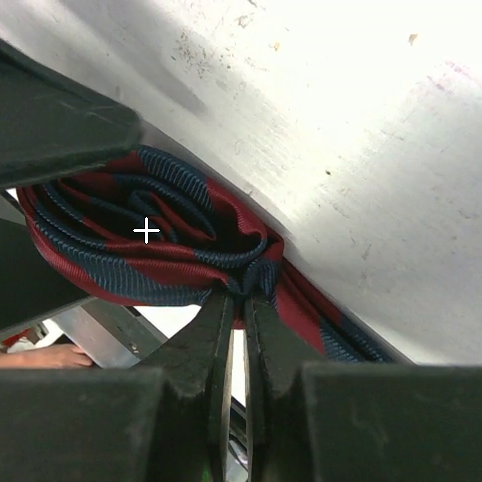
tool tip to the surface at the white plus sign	1.5 inches
